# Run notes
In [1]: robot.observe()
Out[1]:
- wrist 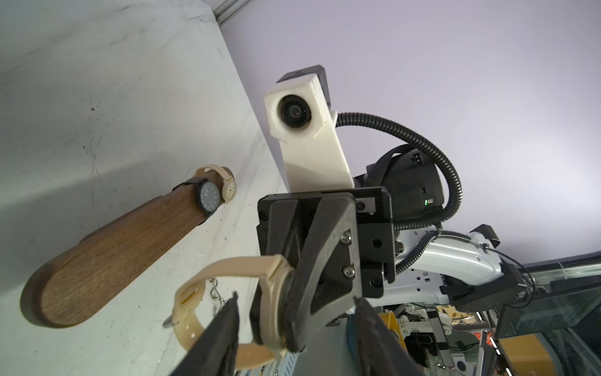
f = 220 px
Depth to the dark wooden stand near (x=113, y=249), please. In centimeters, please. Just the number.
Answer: 19.5
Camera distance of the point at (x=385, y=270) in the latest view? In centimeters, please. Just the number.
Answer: 15.8
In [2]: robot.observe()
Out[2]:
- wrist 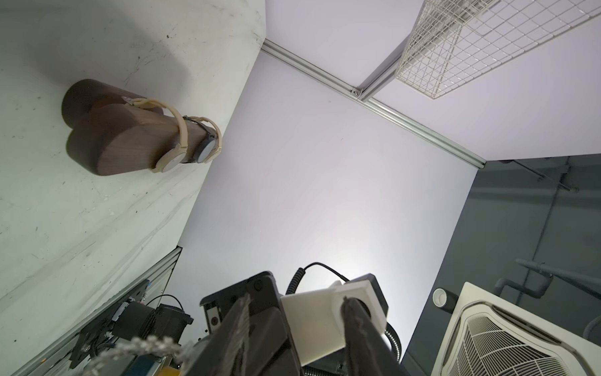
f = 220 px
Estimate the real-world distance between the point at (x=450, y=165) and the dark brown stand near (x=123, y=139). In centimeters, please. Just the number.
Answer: 103.8
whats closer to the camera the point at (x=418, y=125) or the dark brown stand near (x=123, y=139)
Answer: dark brown stand near (x=123, y=139)
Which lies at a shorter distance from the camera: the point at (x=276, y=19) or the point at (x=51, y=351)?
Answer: point at (x=51, y=351)
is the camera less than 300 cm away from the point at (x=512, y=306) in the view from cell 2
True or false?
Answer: true
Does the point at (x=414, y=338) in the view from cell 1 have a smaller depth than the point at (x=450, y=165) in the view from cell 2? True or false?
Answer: false
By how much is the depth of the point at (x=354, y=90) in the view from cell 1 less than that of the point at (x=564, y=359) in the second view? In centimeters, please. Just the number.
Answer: 64.4
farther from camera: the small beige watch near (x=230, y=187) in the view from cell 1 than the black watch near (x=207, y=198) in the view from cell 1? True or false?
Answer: true
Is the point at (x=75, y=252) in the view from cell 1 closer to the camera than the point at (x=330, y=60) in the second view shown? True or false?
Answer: true
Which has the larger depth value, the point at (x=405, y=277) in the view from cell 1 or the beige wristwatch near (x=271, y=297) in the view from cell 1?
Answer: point at (x=405, y=277) in the view from cell 1
